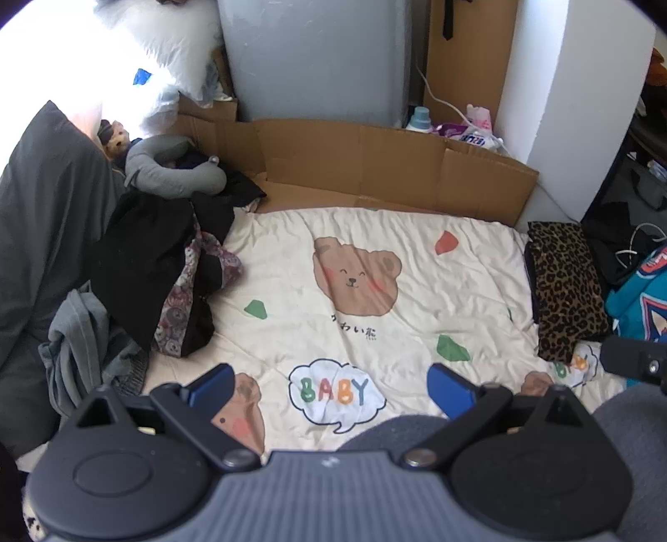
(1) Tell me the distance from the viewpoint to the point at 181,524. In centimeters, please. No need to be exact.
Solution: 3 centimeters
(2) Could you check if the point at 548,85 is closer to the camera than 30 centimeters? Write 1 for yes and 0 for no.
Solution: 0
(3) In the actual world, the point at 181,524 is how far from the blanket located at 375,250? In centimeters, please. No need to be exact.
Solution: 69 centimeters
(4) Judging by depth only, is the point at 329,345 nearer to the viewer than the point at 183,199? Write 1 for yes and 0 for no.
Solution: 1
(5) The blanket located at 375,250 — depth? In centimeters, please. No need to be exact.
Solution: 70 centimeters
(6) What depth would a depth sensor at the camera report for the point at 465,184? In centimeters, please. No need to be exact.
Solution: 68 centimeters
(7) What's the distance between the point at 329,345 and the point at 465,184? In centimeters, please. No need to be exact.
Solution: 49 centimeters
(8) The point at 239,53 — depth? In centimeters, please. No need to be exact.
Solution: 61 centimeters
